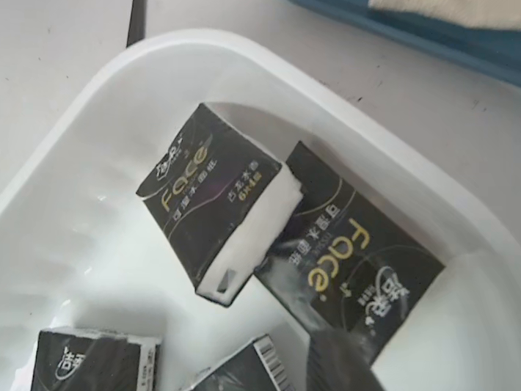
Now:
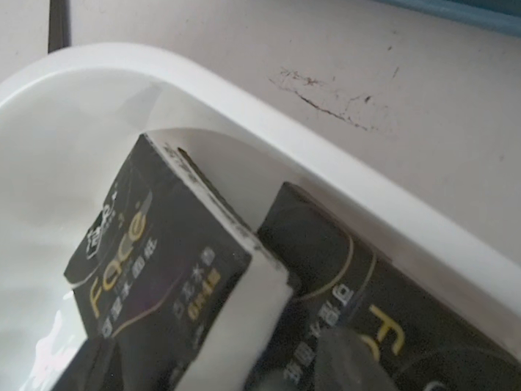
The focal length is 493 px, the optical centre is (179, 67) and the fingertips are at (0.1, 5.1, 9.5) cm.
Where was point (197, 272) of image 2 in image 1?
[245, 174]
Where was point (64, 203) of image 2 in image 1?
[139, 146]
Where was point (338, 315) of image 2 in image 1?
[328, 223]
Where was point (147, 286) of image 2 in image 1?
[209, 186]
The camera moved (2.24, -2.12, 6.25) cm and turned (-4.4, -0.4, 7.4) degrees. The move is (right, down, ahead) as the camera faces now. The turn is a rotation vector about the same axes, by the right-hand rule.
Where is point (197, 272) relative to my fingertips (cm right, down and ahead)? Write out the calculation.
In image 1: (245, 174)
Lens distortion: small
Without the rotation = (245, 174) rotated by (4.4, 0.4, -7.4) degrees = (258, 126)
Parallax in y = 126 − 272 = -146 px
Pixels from centre = 126 − 67 = 59 px
Depth = (focal length × move down − pixels from centre × move ahead) / parallax = (493 × (-2.12) − 59 × 6.25) / (-146) = (-1045.16 − 368.75) / (-146) = -1413.91 / (-146) = 9.7 cm
Right of the camera ≈ 0.3 cm
Down from the camera ≈ 3.8 cm
From the fingertips = (right, down, depth) − fingertips = (0.3, 3.8, 9.7) − (0.1, 5.1, 9.5) = (0.2, -1.3, 0.2) cm
Would closing now pinch that exact spot? maybe
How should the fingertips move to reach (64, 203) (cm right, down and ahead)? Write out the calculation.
In image 1: (139, 146)
Lens distortion: small
Without the rotation = (139, 146) rotated by (4.4, 0.4, -7.4) degrees = (151, 112)
Parallax in y = 112 − 203 = -91 px
Pixels from centre = 112 − 67 = 45 px
Depth = (focal length × move down − pixels from centre × move ahead) / parallax = (493 × (-2.12) − 45 × 6.25) / (-91) = (-1045.16 − 281.25) / (-91) = -1326.41 / (-91) = 14.6 cm
Right of the camera ≈ -3.4 cm
Down from the camera ≈ 3.8 cm
From the fingertips = (right, down, depth) − fingertips = (-3.4, 3.8, 14.6) − (0.1, 5.1, 9.5) = (-3.5, -1.3, 5.1) cm
Would closing now pinch that exact spot? no
